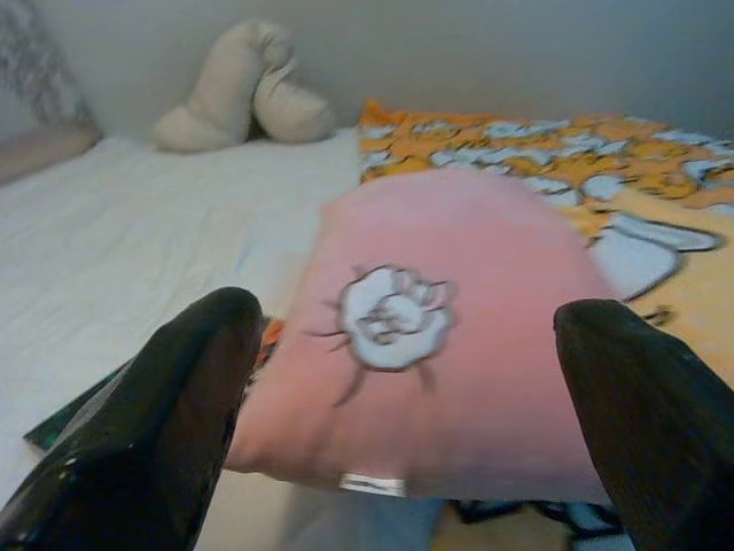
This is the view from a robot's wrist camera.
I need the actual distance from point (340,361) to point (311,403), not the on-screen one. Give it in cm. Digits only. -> 2.7
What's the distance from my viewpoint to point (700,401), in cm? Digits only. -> 6.3
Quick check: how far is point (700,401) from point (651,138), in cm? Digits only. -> 114.9
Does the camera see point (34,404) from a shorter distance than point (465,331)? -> nope
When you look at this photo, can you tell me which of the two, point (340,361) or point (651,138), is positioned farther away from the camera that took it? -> point (651,138)
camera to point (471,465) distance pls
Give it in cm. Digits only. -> 22.5
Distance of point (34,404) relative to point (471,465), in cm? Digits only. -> 37.0
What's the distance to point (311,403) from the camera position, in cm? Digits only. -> 23.9
